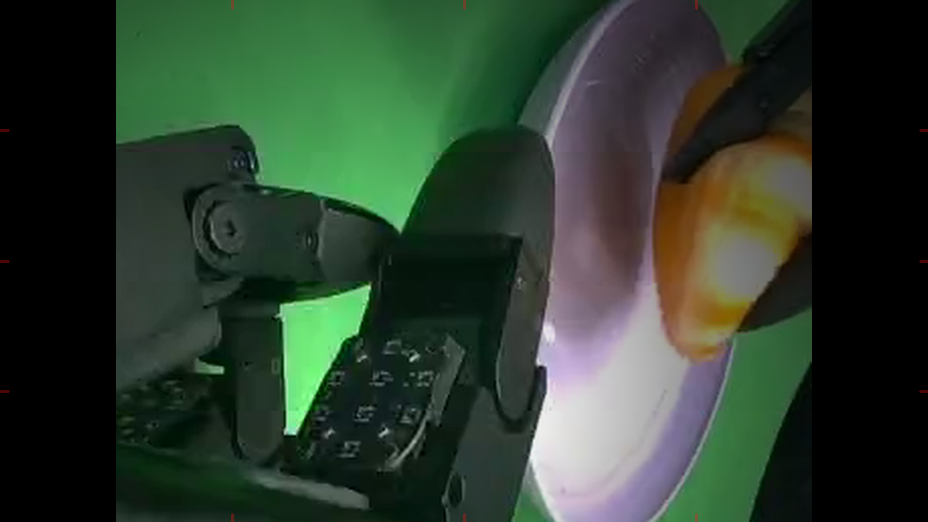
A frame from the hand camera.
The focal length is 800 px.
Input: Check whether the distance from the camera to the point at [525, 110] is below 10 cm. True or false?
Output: False
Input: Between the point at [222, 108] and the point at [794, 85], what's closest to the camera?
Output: The point at [222, 108]
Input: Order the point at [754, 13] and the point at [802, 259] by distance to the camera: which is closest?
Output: The point at [802, 259]
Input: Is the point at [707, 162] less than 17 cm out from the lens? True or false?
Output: False
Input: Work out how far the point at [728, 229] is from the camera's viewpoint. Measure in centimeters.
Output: 21.8 cm
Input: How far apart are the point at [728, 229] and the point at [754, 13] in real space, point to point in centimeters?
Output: 19.2 cm
